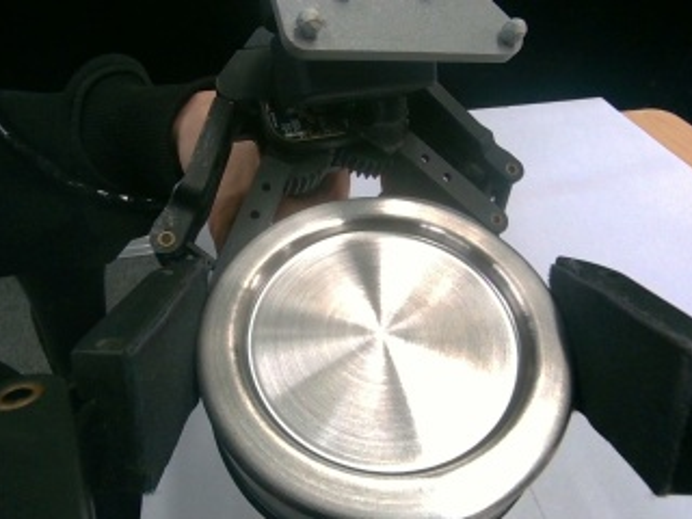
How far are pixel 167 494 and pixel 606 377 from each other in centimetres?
23.8

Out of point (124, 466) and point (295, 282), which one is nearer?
point (124, 466)

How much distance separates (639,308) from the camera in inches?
2.85

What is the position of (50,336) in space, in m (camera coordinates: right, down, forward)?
(-0.305, 0.079, 0.478)

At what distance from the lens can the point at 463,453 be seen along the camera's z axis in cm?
7.1

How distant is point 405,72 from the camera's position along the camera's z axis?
126 mm

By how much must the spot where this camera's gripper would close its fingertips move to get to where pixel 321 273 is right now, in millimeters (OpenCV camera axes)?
(-11, -4, -25)

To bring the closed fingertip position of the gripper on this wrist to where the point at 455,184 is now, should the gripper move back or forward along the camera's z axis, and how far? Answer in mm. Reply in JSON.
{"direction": "forward", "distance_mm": 50}

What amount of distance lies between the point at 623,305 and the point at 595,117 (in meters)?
0.541

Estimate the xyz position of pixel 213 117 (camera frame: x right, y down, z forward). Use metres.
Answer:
(-0.041, -0.044, 0.144)

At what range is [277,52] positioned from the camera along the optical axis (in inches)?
5.47

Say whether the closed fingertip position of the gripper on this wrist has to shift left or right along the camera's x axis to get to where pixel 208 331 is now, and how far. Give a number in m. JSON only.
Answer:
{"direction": "left", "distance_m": 0.030}

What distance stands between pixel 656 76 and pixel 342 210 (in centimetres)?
146.9

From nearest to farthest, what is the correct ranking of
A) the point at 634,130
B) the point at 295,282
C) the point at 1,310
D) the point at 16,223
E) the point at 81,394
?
the point at 81,394 → the point at 295,282 → the point at 16,223 → the point at 634,130 → the point at 1,310

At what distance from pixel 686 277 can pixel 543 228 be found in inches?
4.27

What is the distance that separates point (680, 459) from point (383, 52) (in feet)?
0.305

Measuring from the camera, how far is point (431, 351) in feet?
0.261

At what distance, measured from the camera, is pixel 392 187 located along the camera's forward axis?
0.170m

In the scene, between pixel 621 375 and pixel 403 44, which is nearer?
pixel 621 375

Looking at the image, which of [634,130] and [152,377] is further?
[634,130]

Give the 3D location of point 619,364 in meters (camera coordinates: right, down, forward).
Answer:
(0.043, 0.016, 0.074)

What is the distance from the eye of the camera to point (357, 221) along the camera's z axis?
9.3 centimetres

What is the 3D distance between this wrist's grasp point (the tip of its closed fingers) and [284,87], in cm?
6.5

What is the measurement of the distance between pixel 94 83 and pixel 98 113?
0.018 metres

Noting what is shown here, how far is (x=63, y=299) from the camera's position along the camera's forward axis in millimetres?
447

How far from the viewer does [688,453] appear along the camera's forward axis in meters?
0.066

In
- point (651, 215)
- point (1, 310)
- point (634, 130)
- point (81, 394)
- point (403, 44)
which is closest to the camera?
point (81, 394)
